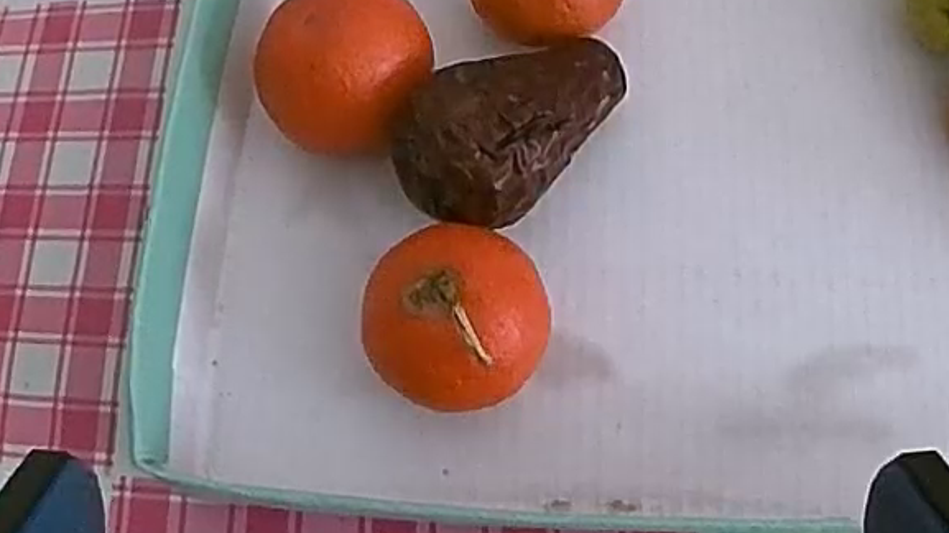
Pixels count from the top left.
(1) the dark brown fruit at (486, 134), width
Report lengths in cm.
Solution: 3.1
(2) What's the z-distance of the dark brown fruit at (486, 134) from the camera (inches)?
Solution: 7.8
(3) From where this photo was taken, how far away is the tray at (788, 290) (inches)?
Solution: 8.3
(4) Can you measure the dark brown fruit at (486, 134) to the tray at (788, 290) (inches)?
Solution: 2.9
